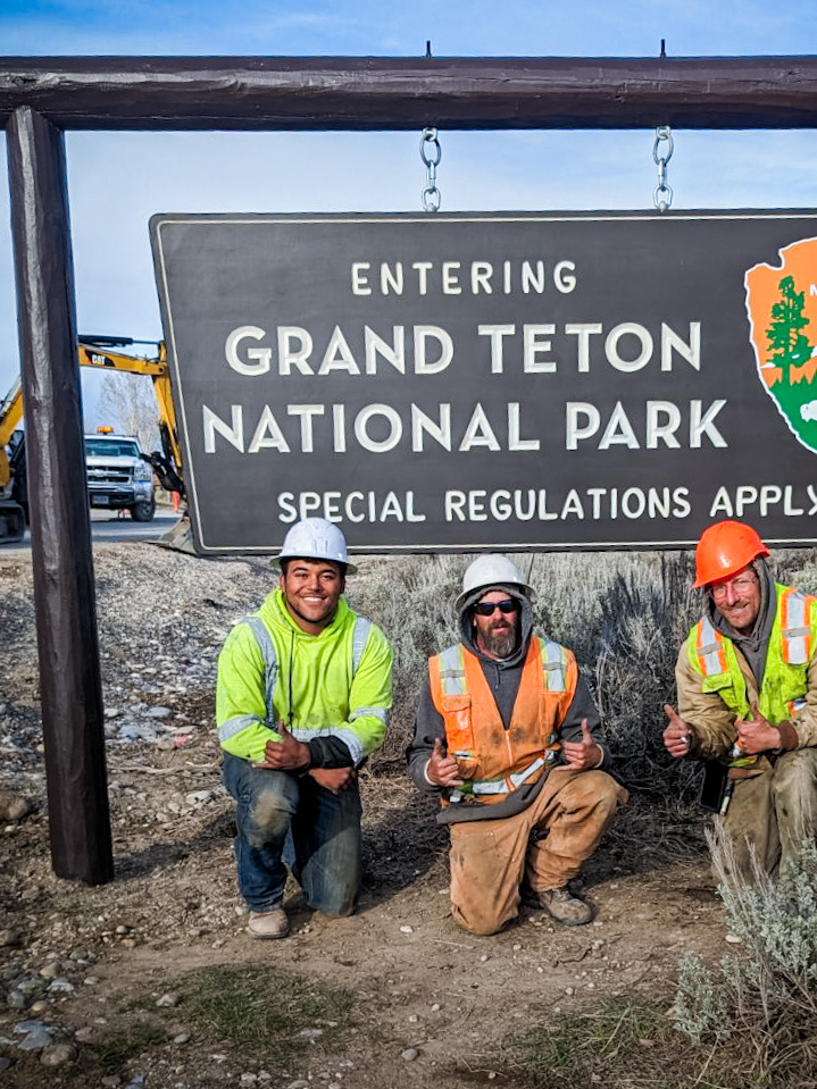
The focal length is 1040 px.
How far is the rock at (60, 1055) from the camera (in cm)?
298.6
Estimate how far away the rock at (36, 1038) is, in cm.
307.2
